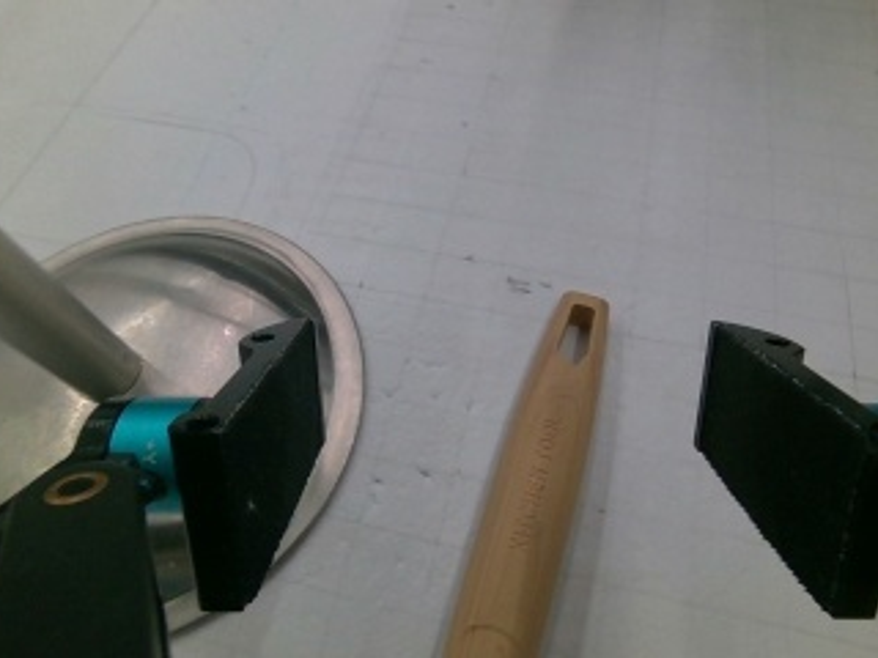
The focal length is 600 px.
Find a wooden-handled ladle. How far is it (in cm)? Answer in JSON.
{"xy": [533, 481], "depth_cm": 16.0}
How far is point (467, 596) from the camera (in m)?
0.147
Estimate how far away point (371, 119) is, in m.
0.256
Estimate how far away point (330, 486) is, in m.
0.177
